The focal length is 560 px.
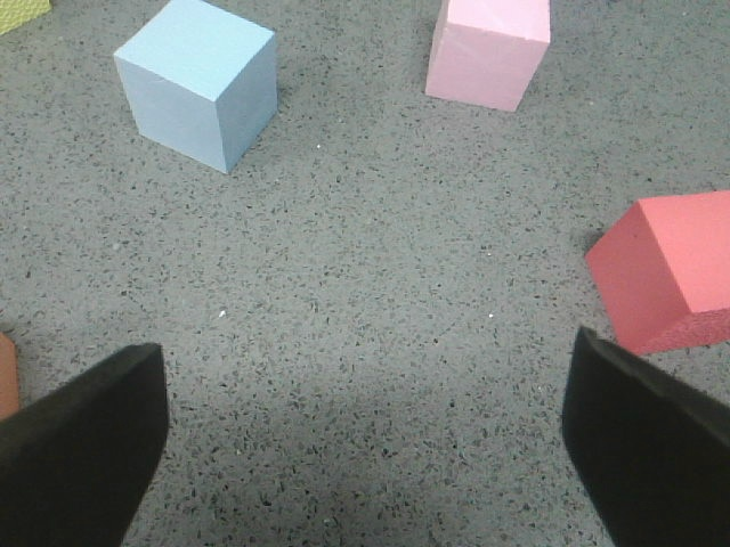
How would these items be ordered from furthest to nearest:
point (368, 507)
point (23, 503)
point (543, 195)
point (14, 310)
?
point (543, 195) → point (14, 310) → point (368, 507) → point (23, 503)

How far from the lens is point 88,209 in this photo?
30.7 centimetres

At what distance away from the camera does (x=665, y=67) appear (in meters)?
0.42

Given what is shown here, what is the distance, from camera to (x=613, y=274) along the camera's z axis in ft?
0.99

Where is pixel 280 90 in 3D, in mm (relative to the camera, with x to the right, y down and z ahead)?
(-56, -103, 366)

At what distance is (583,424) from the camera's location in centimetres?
9.3

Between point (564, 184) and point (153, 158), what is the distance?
0.822ft

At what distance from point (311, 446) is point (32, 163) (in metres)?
0.22

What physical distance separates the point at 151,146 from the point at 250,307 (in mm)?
121

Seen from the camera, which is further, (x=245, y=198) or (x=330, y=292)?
(x=245, y=198)

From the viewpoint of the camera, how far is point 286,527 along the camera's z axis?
0.793 ft

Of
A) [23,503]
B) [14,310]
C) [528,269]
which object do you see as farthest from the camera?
[528,269]

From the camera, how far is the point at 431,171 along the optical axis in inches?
13.66

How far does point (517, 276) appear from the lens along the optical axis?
317 millimetres

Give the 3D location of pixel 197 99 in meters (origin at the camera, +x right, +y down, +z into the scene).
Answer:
(-0.084, -0.075, 0.282)

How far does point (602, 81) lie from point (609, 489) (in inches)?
14.91

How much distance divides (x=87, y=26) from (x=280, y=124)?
0.15m

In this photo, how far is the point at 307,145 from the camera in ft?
1.14

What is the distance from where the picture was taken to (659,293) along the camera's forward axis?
269mm

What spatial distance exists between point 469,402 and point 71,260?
0.21m

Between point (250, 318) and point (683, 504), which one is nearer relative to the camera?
point (683, 504)

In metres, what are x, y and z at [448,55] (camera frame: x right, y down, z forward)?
(0.051, -0.120, 0.348)

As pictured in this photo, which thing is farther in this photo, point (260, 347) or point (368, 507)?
point (260, 347)
